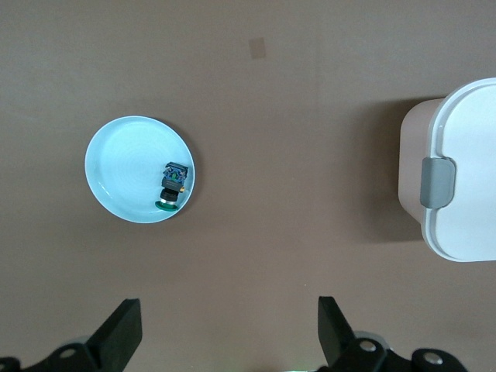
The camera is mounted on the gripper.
estimated width of the blue plate seen at (129, 151) (cm) ... 18.3
